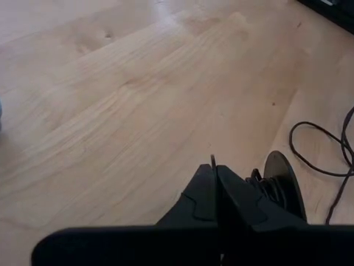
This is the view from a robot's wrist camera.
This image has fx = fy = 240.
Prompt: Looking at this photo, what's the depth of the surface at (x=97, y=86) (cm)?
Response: Roughly 19.2 centimeters from the viewpoint.

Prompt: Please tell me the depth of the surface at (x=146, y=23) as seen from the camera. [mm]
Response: About 263 millimeters from the camera.

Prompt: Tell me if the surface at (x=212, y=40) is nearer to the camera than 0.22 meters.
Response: no

